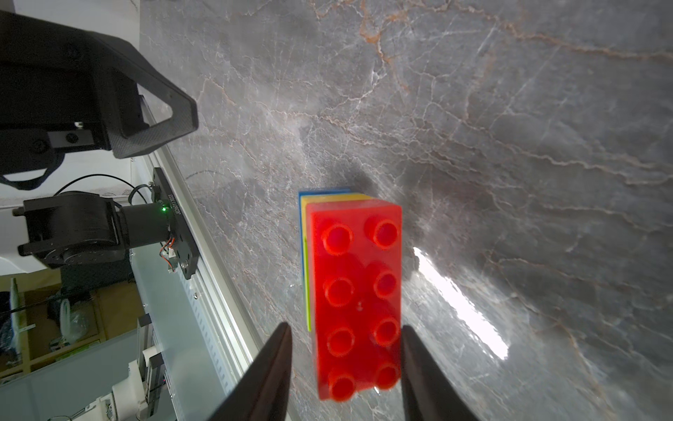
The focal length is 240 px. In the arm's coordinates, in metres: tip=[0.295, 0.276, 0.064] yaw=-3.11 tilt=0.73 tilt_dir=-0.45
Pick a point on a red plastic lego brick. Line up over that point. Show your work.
Red plastic lego brick: pixel (353, 235)
Spot straight below the gripper: (344, 339)
Error right in the picture ~ 0.006 m
Error up in the picture ~ 0.042 m
Picture right, in the arm's axes = (cos(yaw), sin(yaw)) = (cos(-3.11), sin(-3.11)) = (-1.000, -0.032)
Picture up, in the arm's axes = (-sin(yaw), cos(yaw)) = (0.032, -1.000)
Move = error right * picture right + error up * picture up = 0.006 * (-1.000, -0.032) + 0.042 * (0.032, -1.000) = (-0.005, -0.042) m
Goal = tip + move = (0.295, 0.276) + (-0.005, -0.042) = (0.290, 0.234) m
Distance to move = sqrt((-0.005)**2 + (-0.042)**2) = 0.042 m
Already lined up (within 0.02 m)? 0.042 >= 0.02, so no
